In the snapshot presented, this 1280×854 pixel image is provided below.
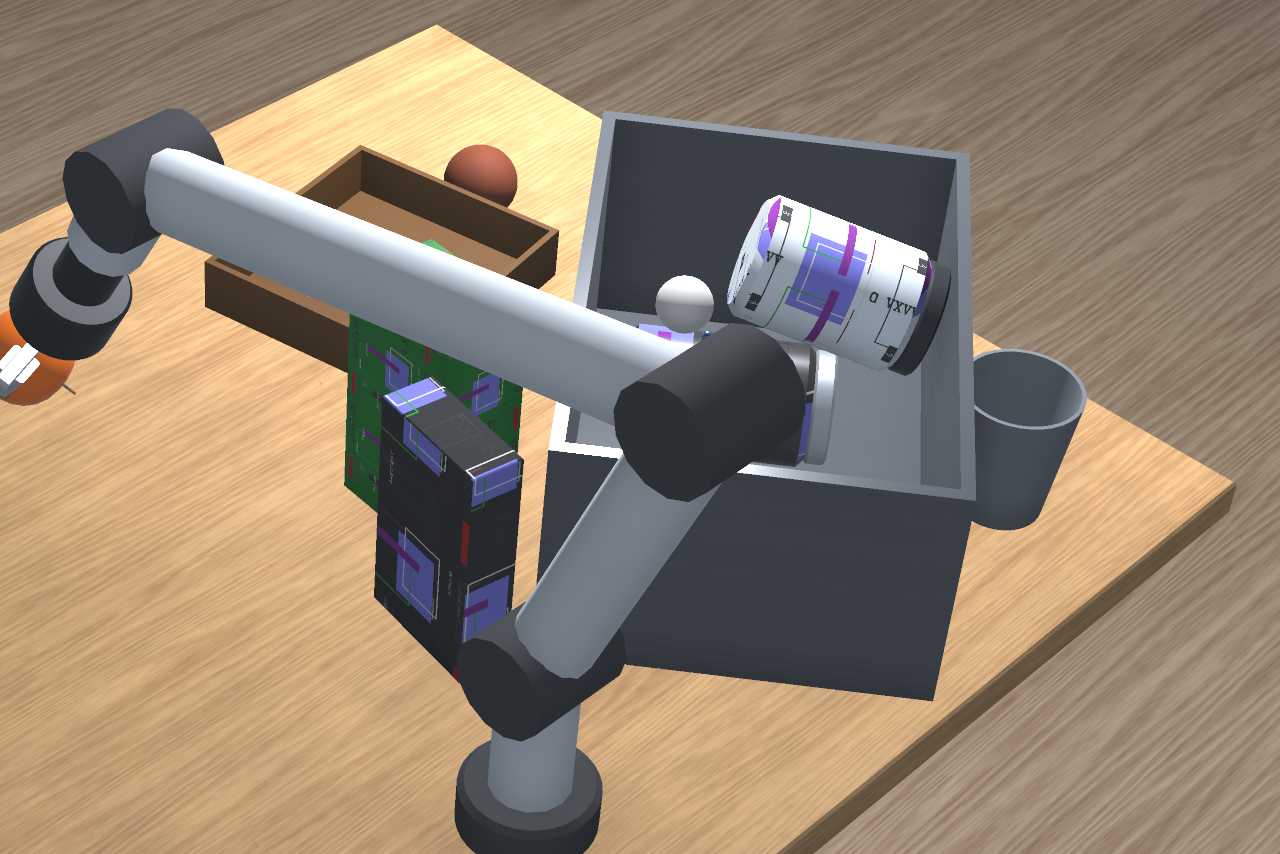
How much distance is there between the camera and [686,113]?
3.584m

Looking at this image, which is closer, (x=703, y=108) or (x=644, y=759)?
(x=644, y=759)

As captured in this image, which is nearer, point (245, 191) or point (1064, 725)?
point (245, 191)

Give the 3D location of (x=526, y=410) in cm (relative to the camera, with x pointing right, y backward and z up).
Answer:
(-8.0, -203.7, 1.2)

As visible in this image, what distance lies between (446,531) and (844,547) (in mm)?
244

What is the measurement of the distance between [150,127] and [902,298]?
523mm

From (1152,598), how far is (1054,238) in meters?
0.632

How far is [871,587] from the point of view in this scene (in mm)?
1788

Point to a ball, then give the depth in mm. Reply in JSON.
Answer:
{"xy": [484, 173], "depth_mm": 2173}

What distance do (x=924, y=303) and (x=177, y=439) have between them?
1.703 feet

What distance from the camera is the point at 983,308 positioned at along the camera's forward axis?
332.1cm

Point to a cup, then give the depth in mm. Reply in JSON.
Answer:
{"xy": [1020, 432], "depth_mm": 1911}

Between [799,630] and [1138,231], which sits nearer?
[799,630]

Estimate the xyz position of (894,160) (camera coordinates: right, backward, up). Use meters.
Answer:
(0.179, -2.031, 0.188)

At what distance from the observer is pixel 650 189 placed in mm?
2062

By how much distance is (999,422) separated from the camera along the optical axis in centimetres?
191.1

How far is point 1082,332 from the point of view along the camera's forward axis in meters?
3.302

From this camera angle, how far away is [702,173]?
6.727 ft

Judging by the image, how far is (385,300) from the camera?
61.73 inches
